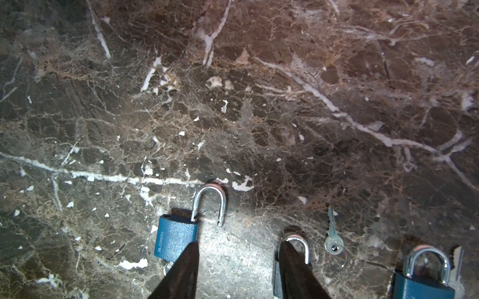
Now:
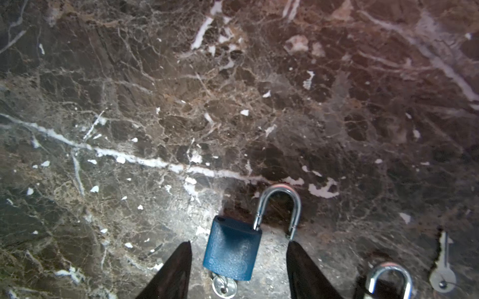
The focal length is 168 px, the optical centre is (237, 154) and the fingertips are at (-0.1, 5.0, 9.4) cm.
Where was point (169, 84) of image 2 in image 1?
[126, 117]
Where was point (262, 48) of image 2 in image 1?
[190, 87]
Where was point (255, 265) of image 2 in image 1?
[198, 252]
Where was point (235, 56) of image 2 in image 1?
[172, 94]
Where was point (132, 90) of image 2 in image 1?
[98, 124]
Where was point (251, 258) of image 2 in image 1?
[189, 244]
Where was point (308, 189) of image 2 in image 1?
[232, 186]
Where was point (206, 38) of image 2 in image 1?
[151, 82]
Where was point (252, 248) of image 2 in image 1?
[190, 236]
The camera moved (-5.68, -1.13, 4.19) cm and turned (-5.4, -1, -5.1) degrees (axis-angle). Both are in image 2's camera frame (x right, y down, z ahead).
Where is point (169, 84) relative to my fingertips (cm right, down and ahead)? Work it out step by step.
In image 1: (126, 117)
Lens distortion: small
Corrected for the turn = (126, 117) rotated by (5.4, 1, 5.1) degrees = (132, 91)
Shift in x = 132 - 169 = -37 px
Pixels from centre = 132 - 237 = -105 px
Depth = (focal length · move right - pixels from centre · move ahead) / shift = (168 · (-5.68) - (-105) · 4.19) / (-37) = (-954.24 - (-439.95)) / (-37) = -514.29 / (-37) = 13.9 cm
Right of the camera ≈ -5.6 cm
Down from the camera ≈ -5.5 cm
From the fingertips = (right, down, depth) - fingertips = (-5.6, -5.5, 13.9) - (-0.1, 5.0, 9.4) = (-5.5, -10.5, 4.5) cm
Would closing now pinch that exact spot? no
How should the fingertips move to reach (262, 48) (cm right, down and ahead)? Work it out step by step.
In image 1: (190, 87)
Lens distortion: small
Corrected for the turn = (190, 87) rotated by (5.4, 1, 5.1) degrees = (198, 64)
Shift in x = 198 - 262 = -64 px
Pixels from centre = 198 - 237 = -39 px
Depth = (focal length · move right - pixels from centre · move ahead) / shift = (168 · (-5.68) - (-39) · 4.19) / (-64) = (-954.24 - (-163.41)) / (-64) = -790.83 / (-64) = 12.4 cm
Right of the camera ≈ 1.8 cm
Down from the camera ≈ -7.4 cm
From the fingertips = (right, down, depth) - fingertips = (1.8, -7.4, 12.4) - (-0.1, 5.0, 9.4) = (1.9, -12.4, 3.0) cm
Would closing now pinch that exact spot? no
